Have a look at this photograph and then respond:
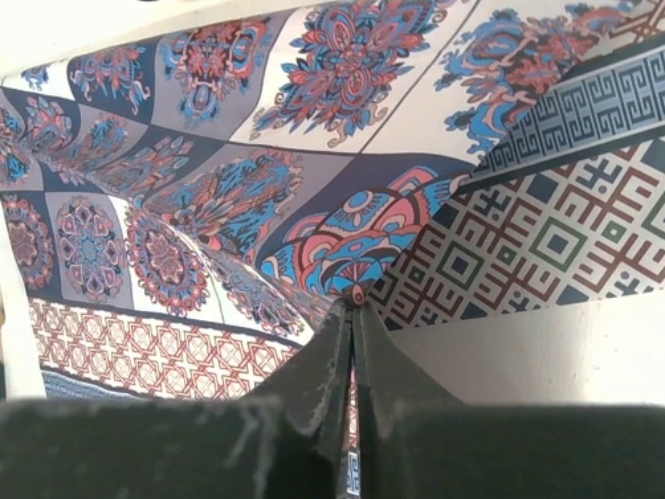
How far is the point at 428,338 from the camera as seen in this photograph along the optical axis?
35.1 cm

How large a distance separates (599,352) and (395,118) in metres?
0.183

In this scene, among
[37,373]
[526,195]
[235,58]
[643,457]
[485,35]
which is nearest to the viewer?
[643,457]

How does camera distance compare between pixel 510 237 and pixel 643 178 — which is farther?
pixel 510 237

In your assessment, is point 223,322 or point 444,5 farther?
point 223,322

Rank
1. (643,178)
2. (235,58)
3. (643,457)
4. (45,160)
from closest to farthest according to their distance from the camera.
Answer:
(643,457), (643,178), (235,58), (45,160)

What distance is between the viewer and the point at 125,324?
0.516m

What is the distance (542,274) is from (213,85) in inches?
9.60

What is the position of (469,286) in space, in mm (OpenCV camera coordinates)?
(88, 24, 327)

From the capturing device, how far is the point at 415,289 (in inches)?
13.68

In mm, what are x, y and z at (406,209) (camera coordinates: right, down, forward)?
(32, -17, 219)

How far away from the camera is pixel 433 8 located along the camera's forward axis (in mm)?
264

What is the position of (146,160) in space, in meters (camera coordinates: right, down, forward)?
(-0.134, -0.064, 0.377)

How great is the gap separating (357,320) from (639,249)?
0.222 m

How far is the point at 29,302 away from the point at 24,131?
0.205 metres

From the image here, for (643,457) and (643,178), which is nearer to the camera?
(643,457)

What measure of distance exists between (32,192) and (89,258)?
10.1 centimetres

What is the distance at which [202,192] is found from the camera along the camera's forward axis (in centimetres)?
31.3

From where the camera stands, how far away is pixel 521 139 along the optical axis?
0.959 feet

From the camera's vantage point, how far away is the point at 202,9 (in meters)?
0.394

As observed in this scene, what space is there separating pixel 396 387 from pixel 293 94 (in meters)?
0.251

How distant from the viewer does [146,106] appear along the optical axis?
0.393 meters

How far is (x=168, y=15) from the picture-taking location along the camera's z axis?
1.351ft
